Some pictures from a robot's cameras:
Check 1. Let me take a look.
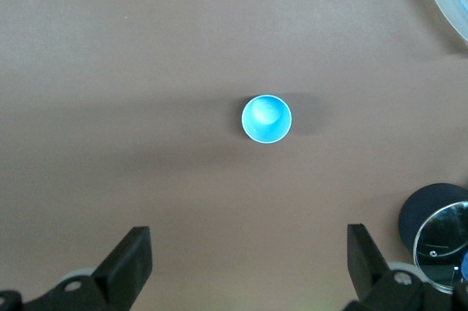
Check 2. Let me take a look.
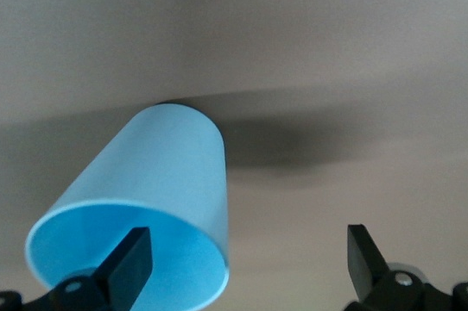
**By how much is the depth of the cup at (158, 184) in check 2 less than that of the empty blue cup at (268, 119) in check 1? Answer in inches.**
18.5 inches.

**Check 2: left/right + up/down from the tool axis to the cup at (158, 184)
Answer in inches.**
Left: 1.3 inches; up: 1.3 inches.

